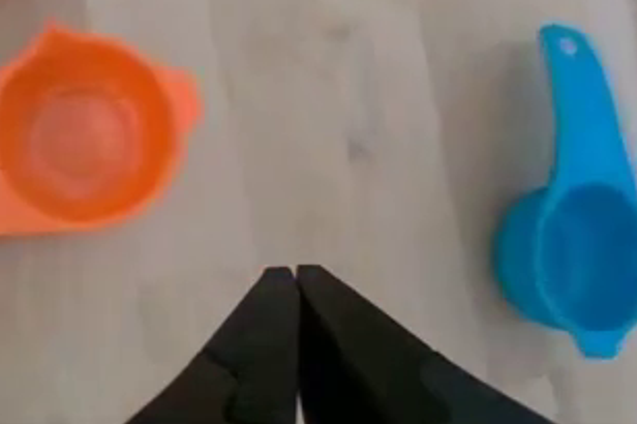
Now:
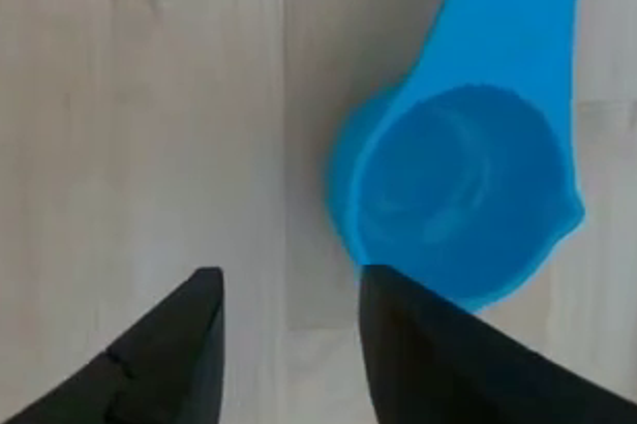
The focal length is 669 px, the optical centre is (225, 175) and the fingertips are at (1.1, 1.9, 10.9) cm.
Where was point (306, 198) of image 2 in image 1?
[481, 283]
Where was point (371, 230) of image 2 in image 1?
[552, 290]
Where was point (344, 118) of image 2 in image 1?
[492, 224]
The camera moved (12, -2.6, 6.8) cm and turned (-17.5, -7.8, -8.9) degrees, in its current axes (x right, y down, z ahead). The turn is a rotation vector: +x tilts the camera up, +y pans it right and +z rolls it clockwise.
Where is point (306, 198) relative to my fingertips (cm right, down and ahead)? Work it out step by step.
In image 1: (481, 283)
Lens distortion: small
With the camera's turn undone = (481, 283) rotated by (17.5, 7.8, 8.9) degrees = (583, 126)
Shift in x = 583 - 306 = 277 px
Pixels from centre = 583 - 225 = 358 px
Depth = (focal length × move right - pixels from centre × move ahead) / shift = (669 × 12 - 358 × 6.8) / 277 = (8028 - 2434.4) / 277 = 5593.6 / 277 = 20.2 cm
Right of the camera = (x - centre x) × depth / focal length = (306 - 225) × 20.2 / 669 = 2.4 cm
Down from the camera = (y - centre y) × depth / focal length = (198 - 175) × 20.2 / 669 = 0.7 cm
From the fingertips = (right, down, depth) - fingertips = (2.4, 0.7, 20.2) - (1.1, 1.9, 10.9) = (1.3, -1.2, 9.3) cm
Would closing now pinch that exact spot? no
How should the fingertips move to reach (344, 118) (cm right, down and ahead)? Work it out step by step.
In image 1: (492, 224)
Lens distortion: small
With the camera's turn undone = (492, 224) rotated by (17.5, 7.8, 8.9) degrees = (614, 66)
Shift in x = 614 - 344 = 270 px
Pixels from centre = 614 - 225 = 389 px
Depth = (focal length × move right - pixels from centre × move ahead) / shift = (669 × 12 - 389 × 6.8) / 270 = (8028 - 2645.2) / 270 = 5382.8 / 270 = 19.9 cm
Right of the camera = (x - centre x) × depth / focal length = (344 - 225) × 19.9 / 669 = 3.5 cm
Down from the camera = (y - centre y) × depth / focal length = (118 - 175) × 19.9 / 669 = -1.7 cm
From the fingertips = (right, down, depth) - fingertips = (3.5, -1.7, 19.9) - (1.1, 1.9, 10.9) = (2.4, -3.6, 9.0) cm
Would closing now pinch that exact spot? no
